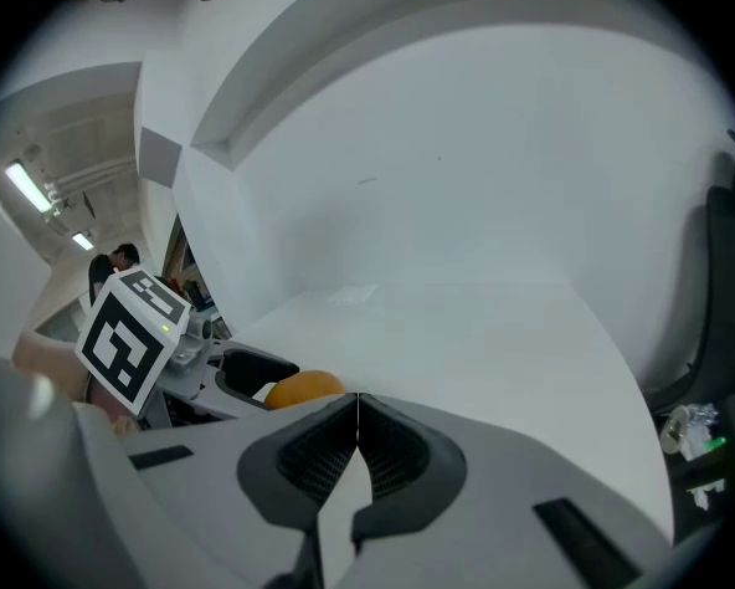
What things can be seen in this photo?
There is a gripper, a rounded orange object, a device with a black and white marker cube, a white surface, a person, ceiling lights and a dark bin-like object with some litter.
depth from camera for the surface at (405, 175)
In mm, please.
Roughly 369 millimeters
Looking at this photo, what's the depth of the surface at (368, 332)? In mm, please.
Roughly 355 millimeters
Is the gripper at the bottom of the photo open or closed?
Closed, with its tips together
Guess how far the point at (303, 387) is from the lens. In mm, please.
Roughly 179 millimeters
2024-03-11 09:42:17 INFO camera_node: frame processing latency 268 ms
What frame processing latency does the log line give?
The log line gives a frame processing latency of 268 ms.
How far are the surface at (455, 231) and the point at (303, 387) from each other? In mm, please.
Roughly 398 millimeters
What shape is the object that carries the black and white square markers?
A cube-like block
